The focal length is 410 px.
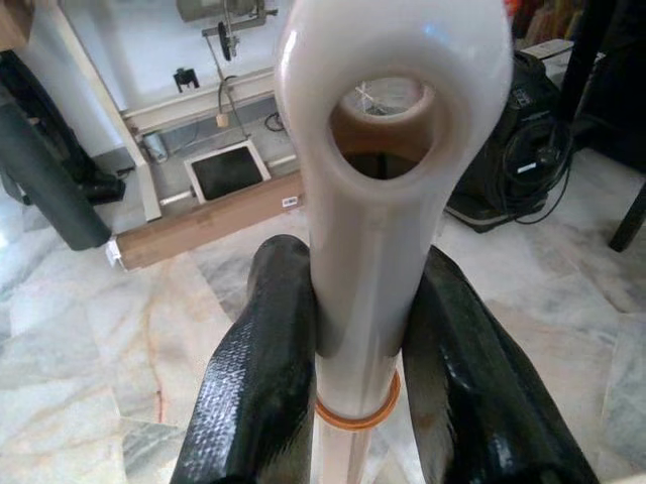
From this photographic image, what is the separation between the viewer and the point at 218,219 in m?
1.188

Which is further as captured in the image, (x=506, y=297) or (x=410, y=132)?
(x=506, y=297)

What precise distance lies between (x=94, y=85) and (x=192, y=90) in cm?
32.3

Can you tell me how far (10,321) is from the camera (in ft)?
3.546

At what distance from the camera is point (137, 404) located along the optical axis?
2.920ft

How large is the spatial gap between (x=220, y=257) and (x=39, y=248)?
0.594 meters

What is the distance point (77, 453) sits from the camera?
32.83 inches

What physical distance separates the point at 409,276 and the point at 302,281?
2.1 cm

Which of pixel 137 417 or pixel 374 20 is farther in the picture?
pixel 137 417

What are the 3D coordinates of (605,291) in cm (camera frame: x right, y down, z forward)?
(65.1, 11.9, 96.4)

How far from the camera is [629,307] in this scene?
933mm

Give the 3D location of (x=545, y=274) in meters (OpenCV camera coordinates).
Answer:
(0.537, 0.083, 1.012)

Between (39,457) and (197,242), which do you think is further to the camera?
(197,242)

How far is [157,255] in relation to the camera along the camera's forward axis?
1.167m

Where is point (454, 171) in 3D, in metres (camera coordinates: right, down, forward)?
(0.019, -0.010, 0.062)

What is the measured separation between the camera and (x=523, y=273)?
3.350ft

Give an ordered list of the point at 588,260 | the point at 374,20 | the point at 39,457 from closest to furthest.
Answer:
the point at 374,20 < the point at 39,457 < the point at 588,260

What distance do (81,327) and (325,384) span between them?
3.776 feet

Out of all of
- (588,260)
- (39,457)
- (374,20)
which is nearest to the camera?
(374,20)

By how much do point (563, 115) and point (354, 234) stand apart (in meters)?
1.336

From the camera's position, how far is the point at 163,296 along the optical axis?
109.0cm

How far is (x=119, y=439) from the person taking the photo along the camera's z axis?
2.772 feet

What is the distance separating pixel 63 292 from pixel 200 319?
0.427 m
